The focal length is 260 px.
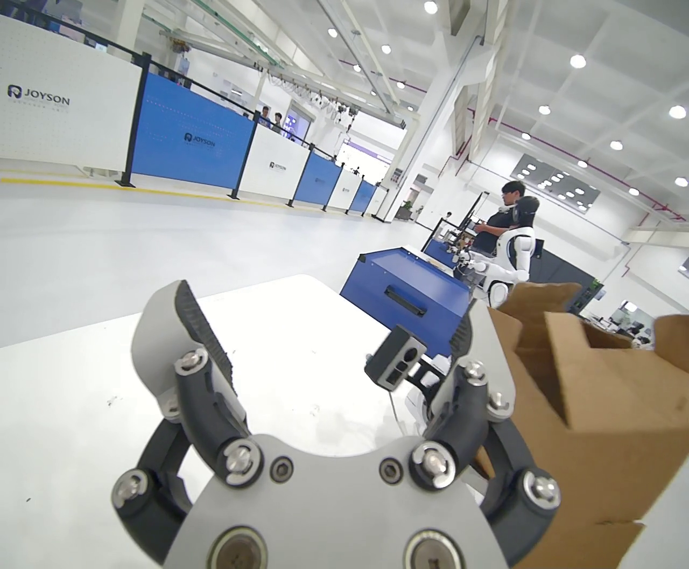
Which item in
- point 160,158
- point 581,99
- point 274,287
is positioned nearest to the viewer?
point 274,287

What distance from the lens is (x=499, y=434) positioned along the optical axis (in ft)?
0.238

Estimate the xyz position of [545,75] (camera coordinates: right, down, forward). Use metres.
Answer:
(3.952, -4.056, 4.403)

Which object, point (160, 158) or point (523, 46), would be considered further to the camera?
point (523, 46)

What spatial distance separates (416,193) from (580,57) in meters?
4.269

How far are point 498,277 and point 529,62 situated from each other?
5221 mm

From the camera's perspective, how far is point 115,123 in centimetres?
208.6

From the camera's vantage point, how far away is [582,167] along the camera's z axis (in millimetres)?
5652

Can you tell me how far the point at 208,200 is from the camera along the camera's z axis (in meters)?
3.091

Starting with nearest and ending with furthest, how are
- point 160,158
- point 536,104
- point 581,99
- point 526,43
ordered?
point 160,158, point 526,43, point 581,99, point 536,104

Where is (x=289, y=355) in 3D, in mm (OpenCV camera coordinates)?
(-87, 122, 489)

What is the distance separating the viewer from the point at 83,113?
73.50 inches

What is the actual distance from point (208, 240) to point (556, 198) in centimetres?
777.4

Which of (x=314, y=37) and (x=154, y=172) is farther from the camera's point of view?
(x=314, y=37)

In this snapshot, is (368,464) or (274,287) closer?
(368,464)

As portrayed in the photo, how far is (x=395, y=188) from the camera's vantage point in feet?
19.986

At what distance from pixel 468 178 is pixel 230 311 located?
796.3cm

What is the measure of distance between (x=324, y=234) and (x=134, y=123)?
8.596ft

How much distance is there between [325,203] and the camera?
5.437 metres

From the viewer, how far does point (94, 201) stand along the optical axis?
191.6 cm

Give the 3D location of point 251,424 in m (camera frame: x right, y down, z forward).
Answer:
(-0.112, 0.179, 0.342)

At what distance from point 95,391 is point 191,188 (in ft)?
11.580

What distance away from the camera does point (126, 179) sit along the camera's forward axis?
2.401 metres
